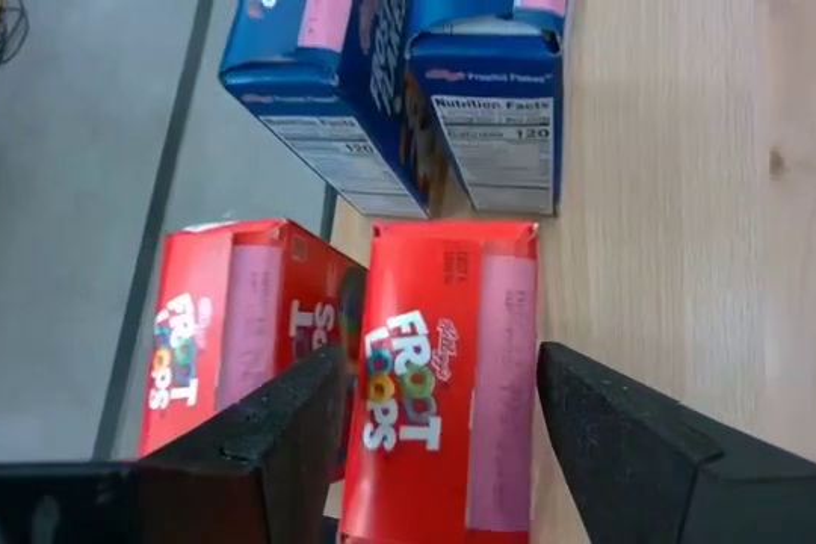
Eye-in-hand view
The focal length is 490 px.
Is the blue cereal box at column 487, row 43 to the left or right of the gripper in the image?
=> right
Which 3D move takes the blue cereal box at column 487, row 43 to the red cereal box at column 440, row 452, stated as camera left/right, up/down and forward/back distances? A rough figure will do.
=> 0 in left, 4 in down, 0 in back
